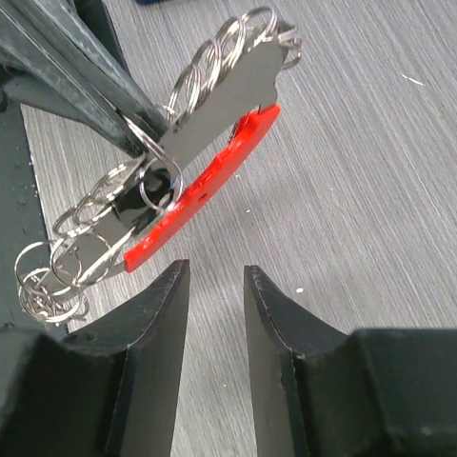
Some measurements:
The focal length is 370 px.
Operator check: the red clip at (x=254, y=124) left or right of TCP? Right
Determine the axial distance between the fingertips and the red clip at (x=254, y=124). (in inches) 1.7 inches
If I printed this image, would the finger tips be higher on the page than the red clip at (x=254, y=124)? No
